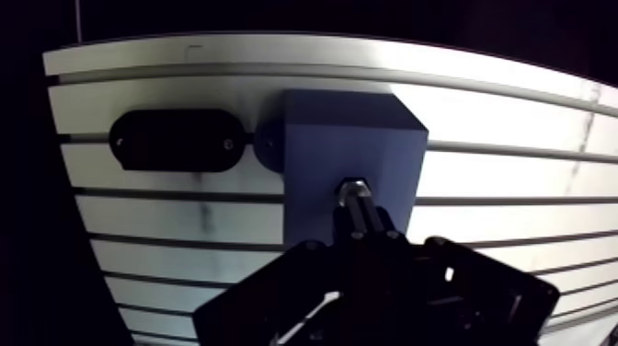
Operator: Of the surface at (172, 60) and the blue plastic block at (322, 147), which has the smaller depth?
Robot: the blue plastic block at (322, 147)
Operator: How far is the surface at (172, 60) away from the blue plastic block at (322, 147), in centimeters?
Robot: ~12.4 centimeters
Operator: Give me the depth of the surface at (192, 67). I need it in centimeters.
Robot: ~23.0 centimeters
